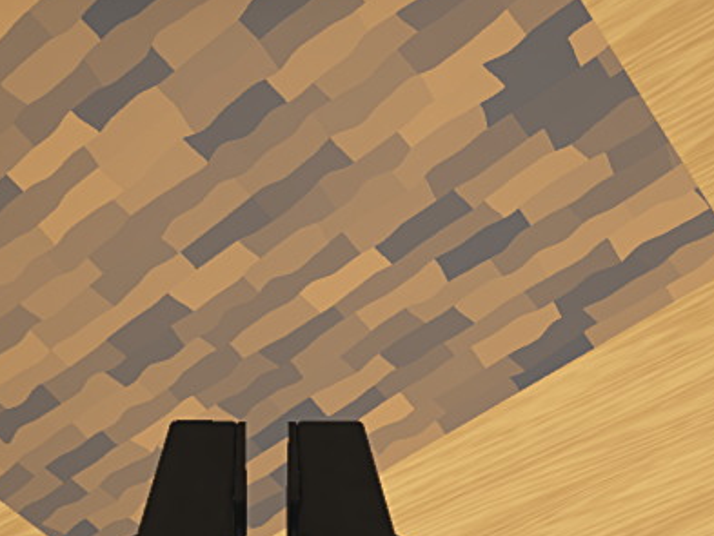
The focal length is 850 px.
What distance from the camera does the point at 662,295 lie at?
28.8cm

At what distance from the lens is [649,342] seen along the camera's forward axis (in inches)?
11.73

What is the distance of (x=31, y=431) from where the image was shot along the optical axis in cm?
29.5

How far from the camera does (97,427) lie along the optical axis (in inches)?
11.69

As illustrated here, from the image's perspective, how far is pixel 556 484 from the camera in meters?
0.328

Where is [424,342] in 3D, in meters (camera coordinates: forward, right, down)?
(0.290, 0.022, 0.025)

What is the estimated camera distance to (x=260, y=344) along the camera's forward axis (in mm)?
284

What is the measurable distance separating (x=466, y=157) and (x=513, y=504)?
146mm

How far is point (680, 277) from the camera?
0.934 ft

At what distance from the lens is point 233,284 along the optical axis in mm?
272

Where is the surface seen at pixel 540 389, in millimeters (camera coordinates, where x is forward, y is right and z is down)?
(305, 63, 42)

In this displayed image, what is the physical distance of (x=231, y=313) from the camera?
0.910 feet

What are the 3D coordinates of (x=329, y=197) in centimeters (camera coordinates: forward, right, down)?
(25.9, -0.8, -2.2)
